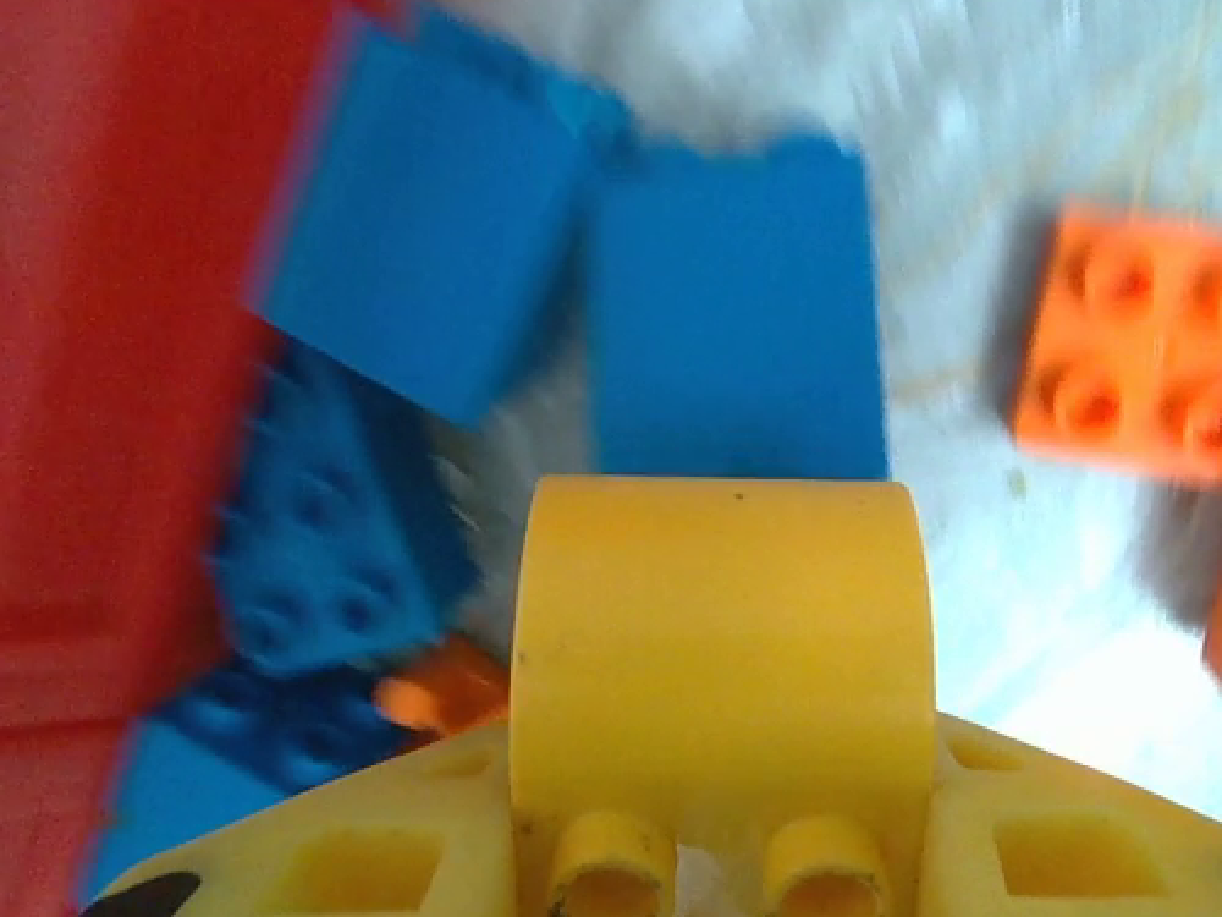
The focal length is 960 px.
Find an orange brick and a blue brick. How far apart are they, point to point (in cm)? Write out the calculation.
Orange brick: pixel (1169, 316), depth: about 12.1 cm
Blue brick: pixel (729, 265), depth: about 10.8 cm
Gap in the image plane: about 5.6 cm
Depth gap = 12.1 - 10.8 = 1.3 cm
Distance = sqrt(gap in the image plane^2 + depth gap^2) = sqrt(5.6^2 + 1.3^2) = 5.7 cm
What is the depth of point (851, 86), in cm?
13.1
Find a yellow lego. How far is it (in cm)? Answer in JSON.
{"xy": [724, 803], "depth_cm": 6.8}
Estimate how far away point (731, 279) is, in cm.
10.8
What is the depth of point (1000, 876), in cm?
6.0
